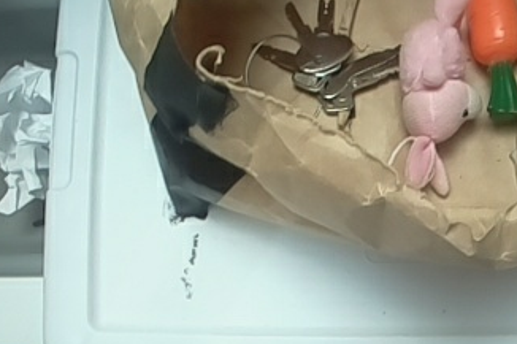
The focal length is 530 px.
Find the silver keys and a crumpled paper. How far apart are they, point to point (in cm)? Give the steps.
Silver keys: pixel (321, 54), depth ≈ 29.4 cm
Crumpled paper: pixel (19, 135), depth ≈ 32.4 cm
Gap in the image plane ≈ 19.7 cm
Depth gap = 32.4 − 29.4 = 3.0 cm
Straight-line distance = √(gap in the image plane² + depth gap²) = √(19.7² + 3.0²) = 19.9 cm
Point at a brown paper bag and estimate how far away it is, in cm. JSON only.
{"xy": [487, 230], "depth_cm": 17.5}
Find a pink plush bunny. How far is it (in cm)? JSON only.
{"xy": [435, 80], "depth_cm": 26.3}
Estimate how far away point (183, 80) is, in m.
0.17
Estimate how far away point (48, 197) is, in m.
0.30
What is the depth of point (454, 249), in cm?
17.7
